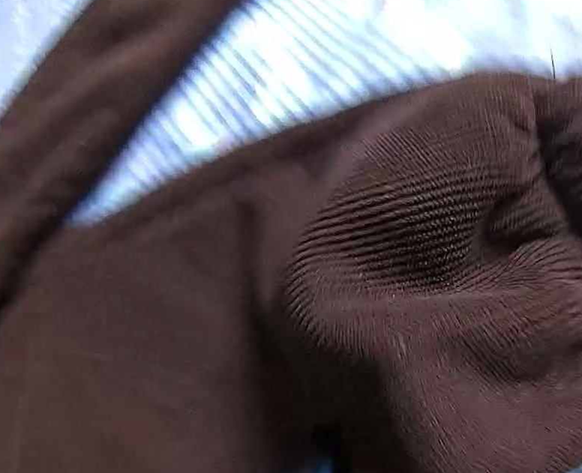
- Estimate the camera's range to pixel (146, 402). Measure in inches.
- About 5.9 in from the camera.
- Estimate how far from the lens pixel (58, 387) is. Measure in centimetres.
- Estimated at 17.4 cm.
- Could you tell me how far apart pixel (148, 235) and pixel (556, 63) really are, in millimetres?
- 172 mm
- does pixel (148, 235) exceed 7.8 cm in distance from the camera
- yes
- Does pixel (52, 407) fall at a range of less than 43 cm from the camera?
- yes
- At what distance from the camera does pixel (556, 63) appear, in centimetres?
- It's about 14.6 cm away.
